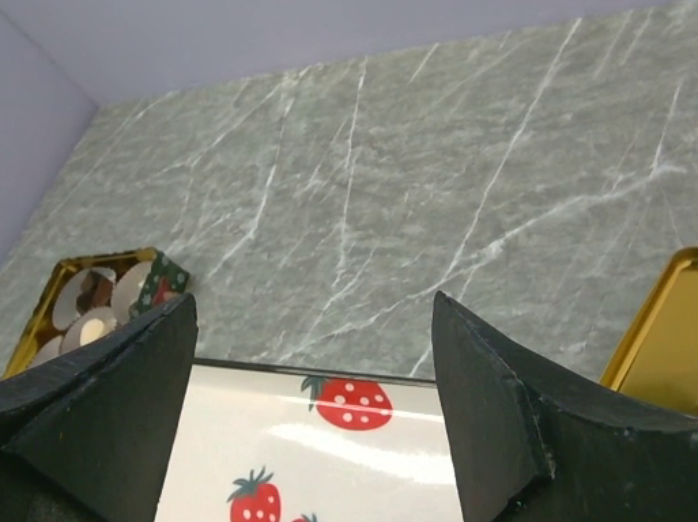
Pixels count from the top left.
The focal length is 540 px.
Prompt: If only the left half of the picture were kept, would the part of the gold tin at (683, 359) be cropped out?
Response: Yes.

Prompt: Which half of the photo, right or left, would you crop off to get rid of the part of the gold tin at (683, 359)?
Response: Right.

